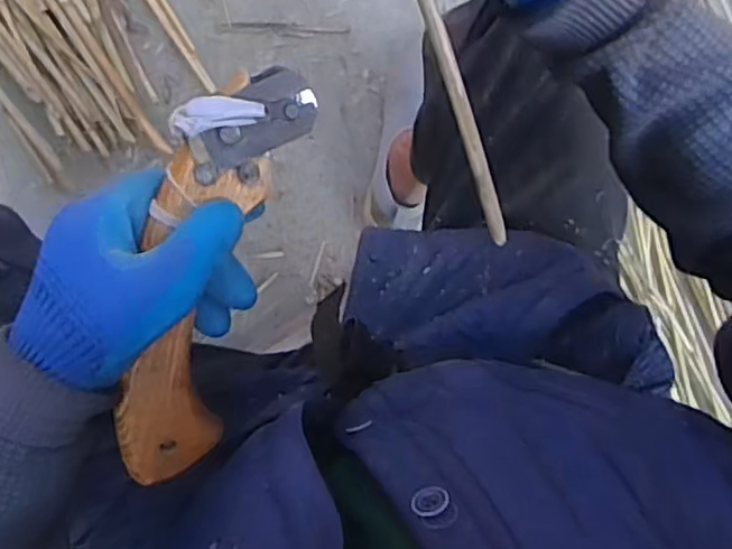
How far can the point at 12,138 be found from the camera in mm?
863

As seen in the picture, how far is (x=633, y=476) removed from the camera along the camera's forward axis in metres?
0.293

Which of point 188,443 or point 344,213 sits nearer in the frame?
point 188,443

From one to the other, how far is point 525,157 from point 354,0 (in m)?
0.514

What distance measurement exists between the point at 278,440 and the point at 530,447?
0.118 meters

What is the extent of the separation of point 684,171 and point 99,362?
0.976 ft

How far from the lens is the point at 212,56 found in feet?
3.001

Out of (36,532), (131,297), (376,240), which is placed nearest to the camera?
(131,297)

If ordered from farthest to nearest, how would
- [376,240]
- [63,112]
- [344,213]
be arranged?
1. [344,213]
2. [63,112]
3. [376,240]

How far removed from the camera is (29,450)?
1.026 ft

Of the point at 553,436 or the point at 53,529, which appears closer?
the point at 553,436

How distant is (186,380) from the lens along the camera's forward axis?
36.5 cm

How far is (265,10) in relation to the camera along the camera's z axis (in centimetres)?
93.7

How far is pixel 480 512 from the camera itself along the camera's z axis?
0.908 ft

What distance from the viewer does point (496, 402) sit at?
360 millimetres

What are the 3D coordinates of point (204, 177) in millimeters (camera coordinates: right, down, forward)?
(-75, -45, 328)

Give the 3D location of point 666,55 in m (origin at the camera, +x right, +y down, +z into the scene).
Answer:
(0.141, -0.103, 0.341)

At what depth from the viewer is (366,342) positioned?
45.2cm

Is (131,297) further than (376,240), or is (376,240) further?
(376,240)

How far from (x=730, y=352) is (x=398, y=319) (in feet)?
0.682

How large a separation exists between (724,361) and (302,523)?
0.246 meters

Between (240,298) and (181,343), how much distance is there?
0.038m

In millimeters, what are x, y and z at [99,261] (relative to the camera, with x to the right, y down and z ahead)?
(-118, -6, 310)
